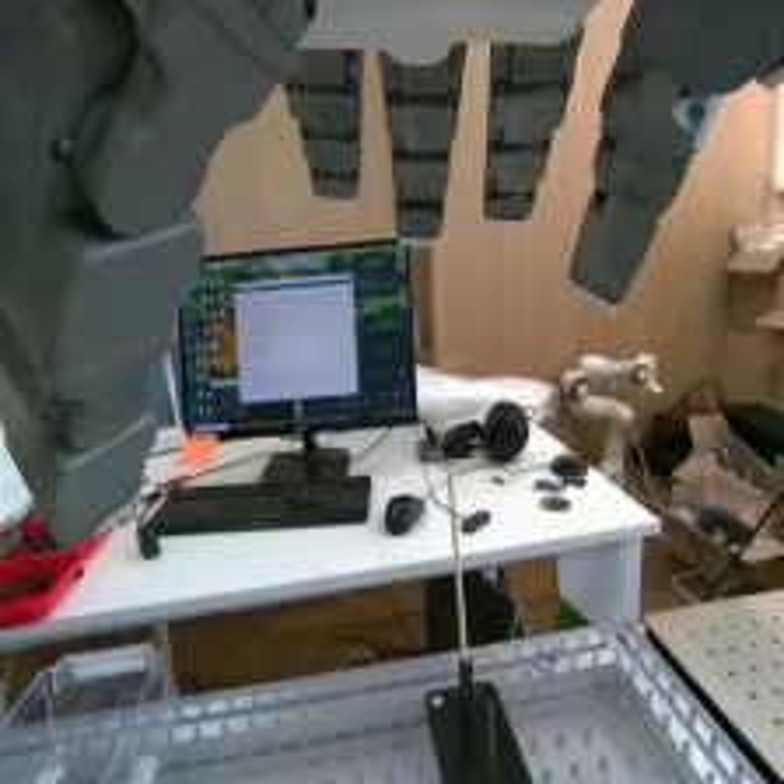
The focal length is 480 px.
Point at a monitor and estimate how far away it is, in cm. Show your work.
Pixel: (306, 341)
Edge pixels: (183, 347), (410, 335)
Apparent span = sqrt((410 - 183)**2 + (347 - 335)**2) = 227 px
Real span ~ 52.1 cm
Depth = focal length * real span / apparent span = 480 * 52.1 / 227 = 110.2 cm
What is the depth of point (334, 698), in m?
0.466
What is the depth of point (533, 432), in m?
1.276
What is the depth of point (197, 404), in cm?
110.3
